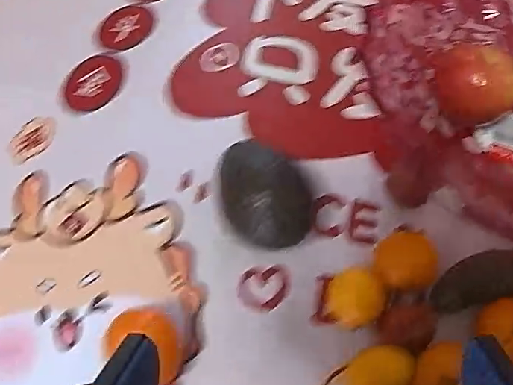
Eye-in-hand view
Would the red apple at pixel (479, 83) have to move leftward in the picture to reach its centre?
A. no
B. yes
B. yes

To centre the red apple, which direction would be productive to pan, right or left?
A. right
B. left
A. right

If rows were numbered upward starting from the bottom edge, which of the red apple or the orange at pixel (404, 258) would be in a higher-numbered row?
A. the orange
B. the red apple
B. the red apple

